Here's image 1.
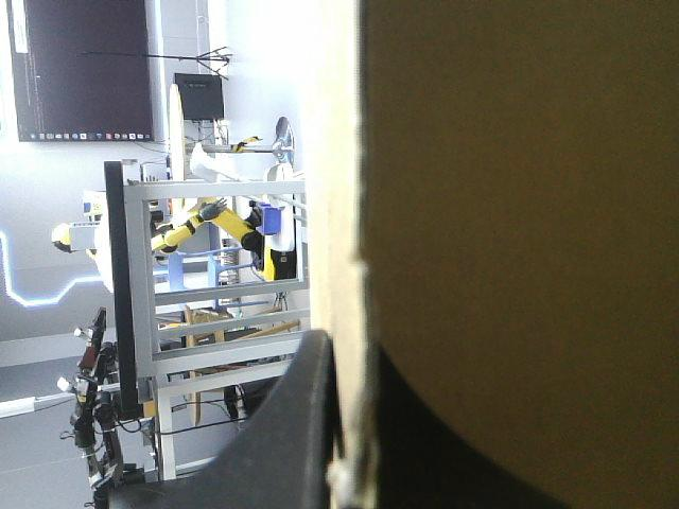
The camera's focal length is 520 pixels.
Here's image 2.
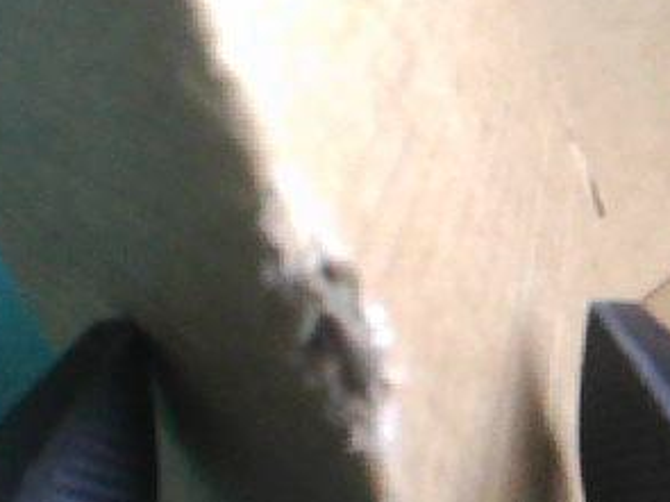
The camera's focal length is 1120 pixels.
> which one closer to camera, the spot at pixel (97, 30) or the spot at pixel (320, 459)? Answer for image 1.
spot at pixel (320, 459)
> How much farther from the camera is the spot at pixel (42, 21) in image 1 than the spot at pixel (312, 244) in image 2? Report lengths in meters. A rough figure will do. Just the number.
4.1
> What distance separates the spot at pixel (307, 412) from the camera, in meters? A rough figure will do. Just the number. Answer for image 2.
0.1
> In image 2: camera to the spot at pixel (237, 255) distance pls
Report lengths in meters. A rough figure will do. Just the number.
0.1
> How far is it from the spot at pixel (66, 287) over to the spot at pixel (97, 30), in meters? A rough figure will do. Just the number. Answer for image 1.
2.1
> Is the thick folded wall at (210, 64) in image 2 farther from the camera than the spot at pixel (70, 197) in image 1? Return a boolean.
False
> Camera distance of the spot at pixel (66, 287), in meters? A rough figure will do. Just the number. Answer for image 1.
4.4
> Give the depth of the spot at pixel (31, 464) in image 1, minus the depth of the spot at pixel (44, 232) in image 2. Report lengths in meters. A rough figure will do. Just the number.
2.9
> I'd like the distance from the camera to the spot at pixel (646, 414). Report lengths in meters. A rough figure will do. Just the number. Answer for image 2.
0.1
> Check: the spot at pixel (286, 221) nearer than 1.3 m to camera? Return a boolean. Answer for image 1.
False
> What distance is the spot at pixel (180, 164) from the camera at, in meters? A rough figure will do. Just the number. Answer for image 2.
0.1
